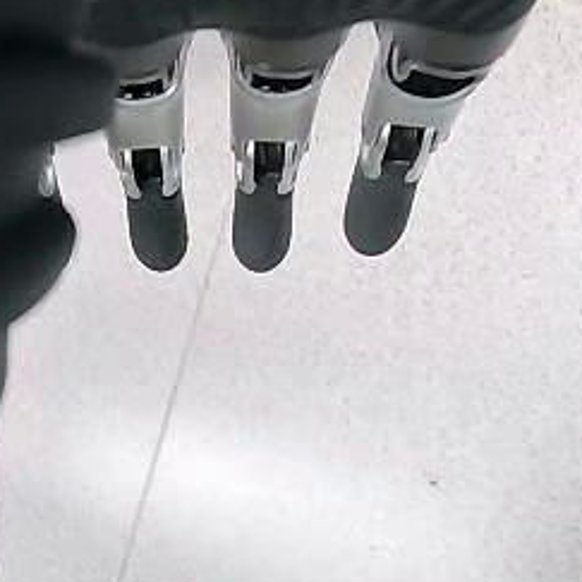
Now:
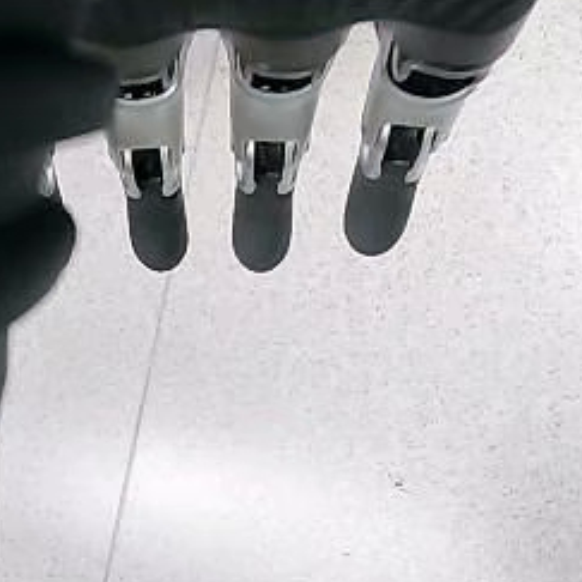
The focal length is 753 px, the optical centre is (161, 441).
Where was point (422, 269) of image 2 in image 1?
[476, 267]
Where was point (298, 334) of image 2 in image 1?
[341, 322]
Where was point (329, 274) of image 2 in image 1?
[373, 266]
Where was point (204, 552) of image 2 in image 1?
[228, 534]
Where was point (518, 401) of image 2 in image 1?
[564, 407]
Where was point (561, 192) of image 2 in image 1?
out of view
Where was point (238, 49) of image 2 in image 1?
on the gripper
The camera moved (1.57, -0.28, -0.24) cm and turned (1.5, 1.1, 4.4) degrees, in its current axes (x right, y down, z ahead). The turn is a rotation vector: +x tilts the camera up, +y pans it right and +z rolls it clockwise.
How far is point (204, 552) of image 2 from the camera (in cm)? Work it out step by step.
Match in image 1: (228, 534)
Lens distortion: small
Without the rotation = (228, 534) rotated by (-1.5, -1.1, -4.4) degrees = (221, 549)
Disparity in x = 221 - 204 = 17 px
Pixels from centre = 221 - 161 = 60 px
Depth = (focal length * move right - pixels from centre * move ahead) / disparity = (753 * 1.57 - 60 * (-0.24)) / 17 = (1182.21 - (-14.4)) / 17 = 1196.61 / 17 = 70.4 cm
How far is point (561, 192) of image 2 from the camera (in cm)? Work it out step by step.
Match in image 1: out of view, so can't triangulate
Depth by eye ≈ 54.5 cm
